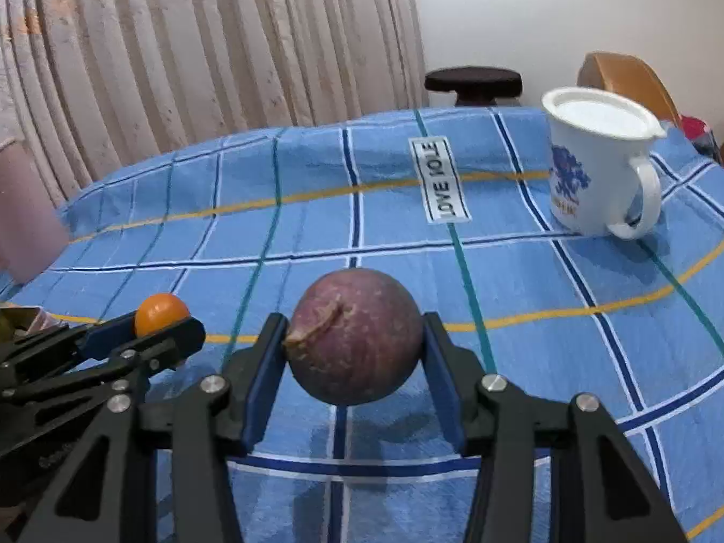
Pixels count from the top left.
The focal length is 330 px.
Prompt: Depth estimate for the orange fruit at (161, 311), please.
(a) 348 millimetres
(b) 229 millimetres
(c) 99 millimetres
(d) 151 millimetres
Response: d

Prompt: How wide is the round purple fruit at (355, 335), so I know how far to open the claw?
(a) 313 millimetres
(b) 42 millimetres
(c) 161 millimetres
(d) 83 millimetres
Response: b

Prompt: Depth to the round purple fruit at (355, 335), please.
(a) 52 millimetres
(b) 91 millimetres
Response: b

